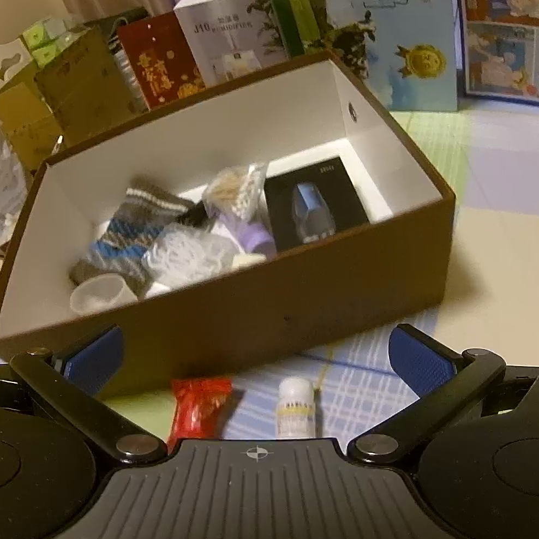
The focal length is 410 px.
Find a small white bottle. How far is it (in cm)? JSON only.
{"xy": [298, 407], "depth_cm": 25.5}
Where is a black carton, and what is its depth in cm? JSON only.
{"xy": [315, 201], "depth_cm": 34.9}
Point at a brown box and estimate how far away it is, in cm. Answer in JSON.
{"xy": [257, 316], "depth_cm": 26.0}
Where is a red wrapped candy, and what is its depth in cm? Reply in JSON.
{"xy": [199, 405], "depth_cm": 27.3}
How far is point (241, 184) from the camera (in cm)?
37.9
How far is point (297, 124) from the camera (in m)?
0.444
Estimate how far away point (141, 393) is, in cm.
32.0
